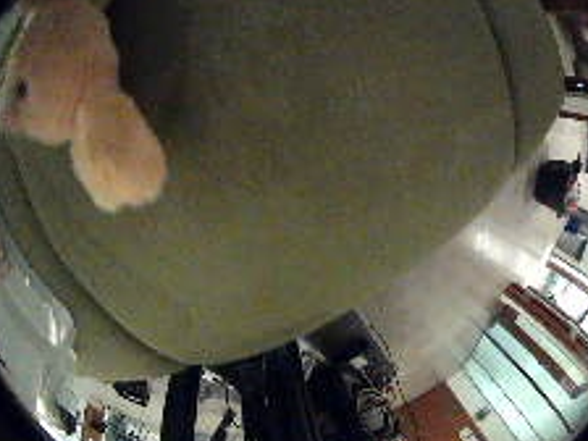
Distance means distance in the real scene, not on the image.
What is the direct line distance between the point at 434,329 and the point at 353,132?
approximately 1.847m
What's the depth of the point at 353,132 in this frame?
approximately 0.118m
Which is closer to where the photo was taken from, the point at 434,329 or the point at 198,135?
the point at 198,135
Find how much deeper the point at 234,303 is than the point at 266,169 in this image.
approximately 0.044m
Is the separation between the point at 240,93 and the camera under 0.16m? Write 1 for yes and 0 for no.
1
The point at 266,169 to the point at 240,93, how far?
approximately 0.049m
